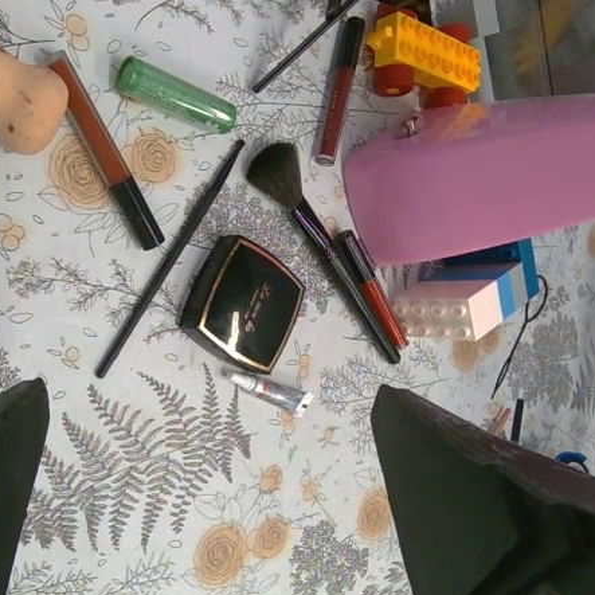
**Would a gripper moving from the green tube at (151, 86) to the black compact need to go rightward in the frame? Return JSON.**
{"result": "yes"}

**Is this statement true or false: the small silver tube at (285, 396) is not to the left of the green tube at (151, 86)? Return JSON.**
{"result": "true"}

